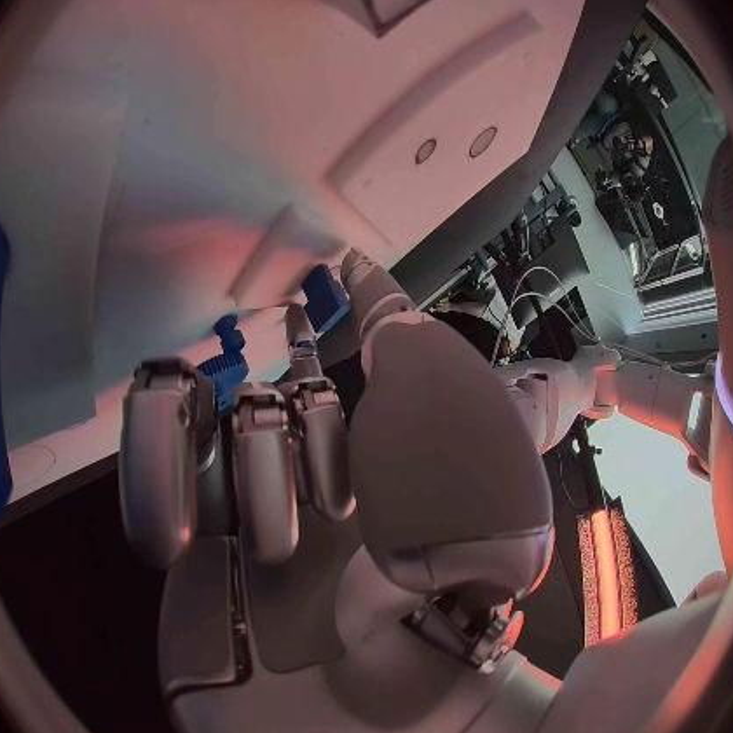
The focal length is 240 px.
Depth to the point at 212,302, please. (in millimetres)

97 millimetres

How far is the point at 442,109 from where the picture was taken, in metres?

0.07 metres

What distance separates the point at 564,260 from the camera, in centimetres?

103 centimetres

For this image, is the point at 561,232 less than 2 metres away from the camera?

Yep

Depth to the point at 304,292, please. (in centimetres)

13 centimetres

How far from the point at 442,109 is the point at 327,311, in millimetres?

93 millimetres

